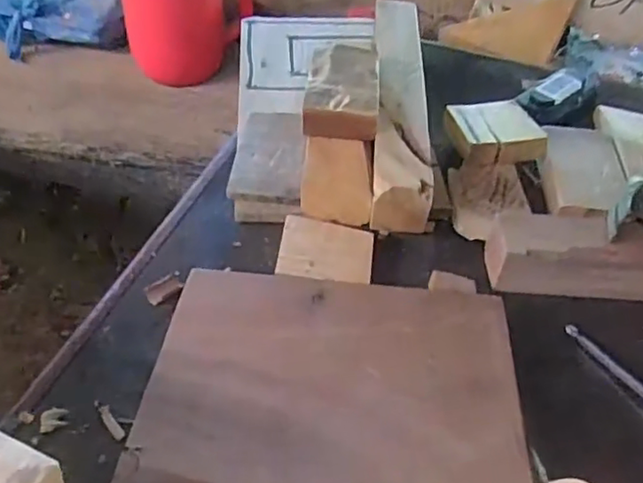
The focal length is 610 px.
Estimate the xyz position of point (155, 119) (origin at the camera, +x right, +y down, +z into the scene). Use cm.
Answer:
(-26.4, -19.4, 96.9)

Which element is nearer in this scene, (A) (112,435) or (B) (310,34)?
(A) (112,435)

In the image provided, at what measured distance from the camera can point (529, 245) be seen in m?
0.431

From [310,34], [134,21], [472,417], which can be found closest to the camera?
[472,417]

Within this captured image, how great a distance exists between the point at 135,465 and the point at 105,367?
0.088m

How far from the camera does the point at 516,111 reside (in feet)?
1.792

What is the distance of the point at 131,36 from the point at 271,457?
73.8 centimetres

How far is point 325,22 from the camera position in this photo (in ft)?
2.312

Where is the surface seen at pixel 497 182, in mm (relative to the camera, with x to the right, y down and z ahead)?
(146, -49, 509)

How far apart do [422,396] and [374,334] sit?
5.0 cm

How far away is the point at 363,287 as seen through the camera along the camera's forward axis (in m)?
0.412

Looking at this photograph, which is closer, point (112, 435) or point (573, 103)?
point (112, 435)

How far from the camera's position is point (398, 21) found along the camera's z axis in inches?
24.14

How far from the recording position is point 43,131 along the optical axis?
39.96 inches

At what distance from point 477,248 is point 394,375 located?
5.86 inches

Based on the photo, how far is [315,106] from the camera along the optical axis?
47.2cm

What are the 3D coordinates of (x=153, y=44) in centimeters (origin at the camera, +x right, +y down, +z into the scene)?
(-24.6, -28.8, 89.2)

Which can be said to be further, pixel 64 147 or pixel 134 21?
pixel 64 147

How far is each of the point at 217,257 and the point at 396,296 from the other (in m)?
0.142

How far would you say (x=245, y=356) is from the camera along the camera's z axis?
38.0cm

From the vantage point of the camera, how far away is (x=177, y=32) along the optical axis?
88.2cm

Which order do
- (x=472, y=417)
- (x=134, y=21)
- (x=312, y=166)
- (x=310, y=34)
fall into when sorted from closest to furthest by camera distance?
(x=472, y=417) < (x=312, y=166) < (x=310, y=34) < (x=134, y=21)

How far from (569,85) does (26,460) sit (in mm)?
564
